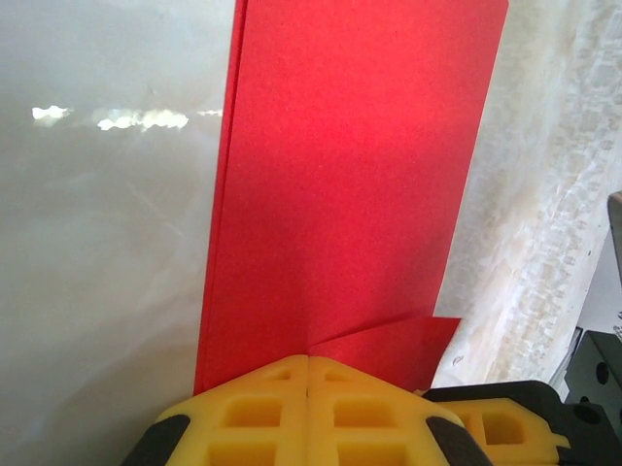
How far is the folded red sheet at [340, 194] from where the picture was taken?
approx. 0.086m
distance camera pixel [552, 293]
approx. 0.320m
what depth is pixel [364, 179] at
approx. 0.091m
